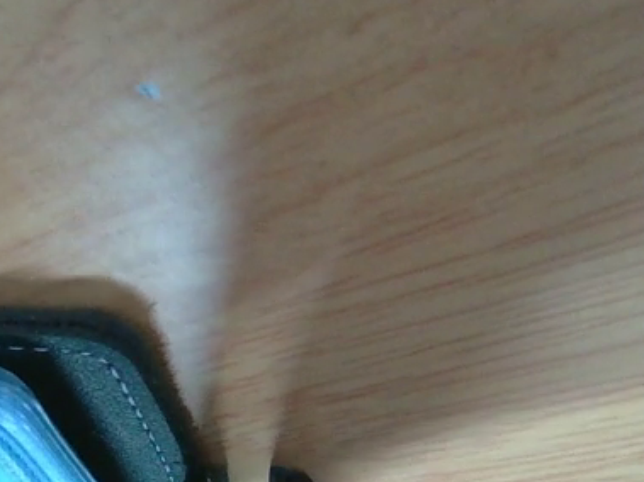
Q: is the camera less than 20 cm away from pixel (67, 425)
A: yes
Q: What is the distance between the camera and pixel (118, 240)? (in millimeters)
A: 63 mm
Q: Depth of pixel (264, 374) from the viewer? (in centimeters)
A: 7.6 cm
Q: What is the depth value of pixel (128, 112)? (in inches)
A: 2.1 in
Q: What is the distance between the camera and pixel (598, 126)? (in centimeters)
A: 5.1 cm
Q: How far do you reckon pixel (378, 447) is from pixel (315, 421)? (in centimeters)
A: 0.9 cm
